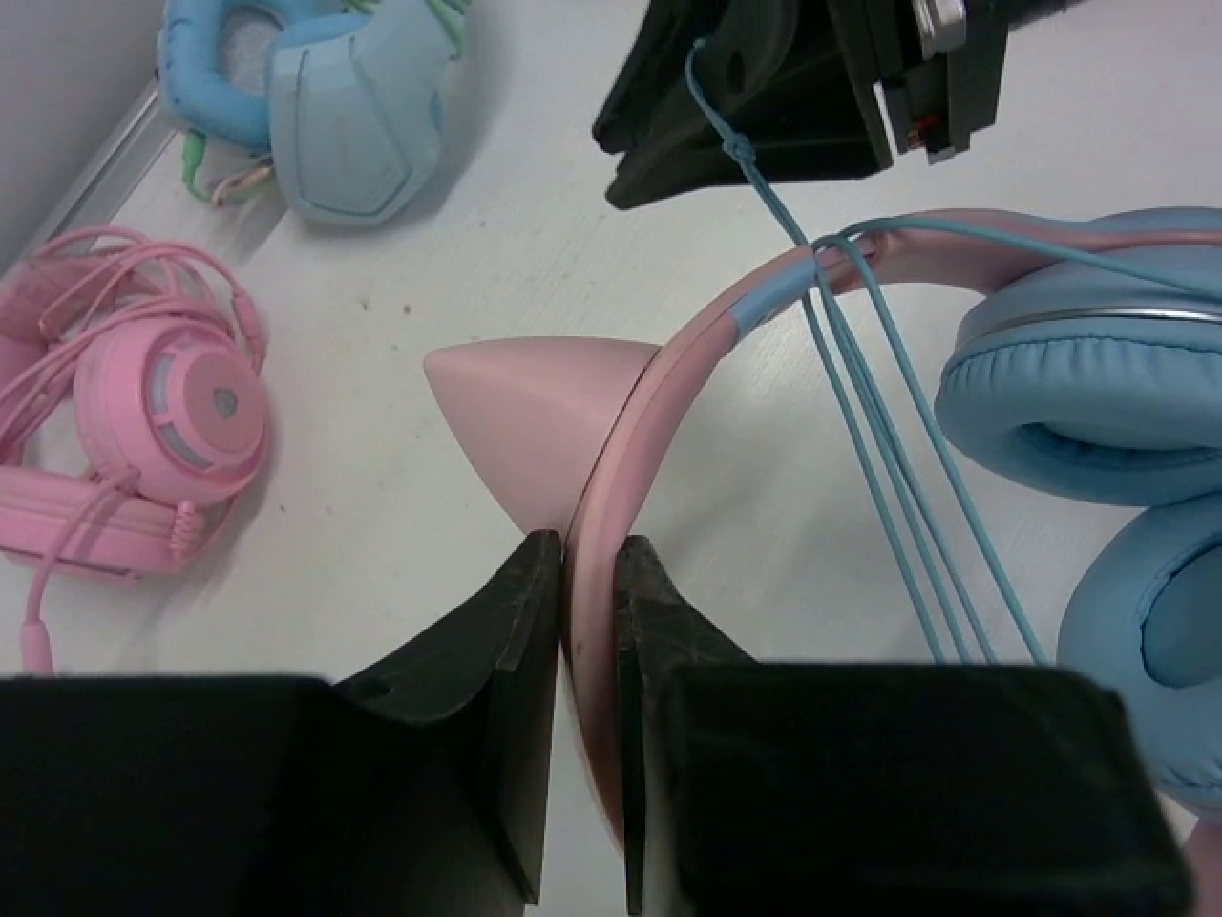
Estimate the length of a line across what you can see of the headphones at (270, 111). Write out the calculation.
True size ~ 14.7 cm
Edges: (168, 111), (442, 111)
Apparent size = 442 - 168 = 274 px
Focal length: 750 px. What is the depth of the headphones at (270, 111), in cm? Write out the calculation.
Depth = focal length * true size / apparent size = 750 * 14.7 / 274 = 40.2 cm
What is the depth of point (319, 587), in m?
0.430
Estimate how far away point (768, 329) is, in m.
0.431
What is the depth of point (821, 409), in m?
0.422
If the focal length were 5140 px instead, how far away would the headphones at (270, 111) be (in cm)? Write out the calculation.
Depth = focal length * true size / apparent size = 5140 * 14.7 / 274 = 275.8 cm
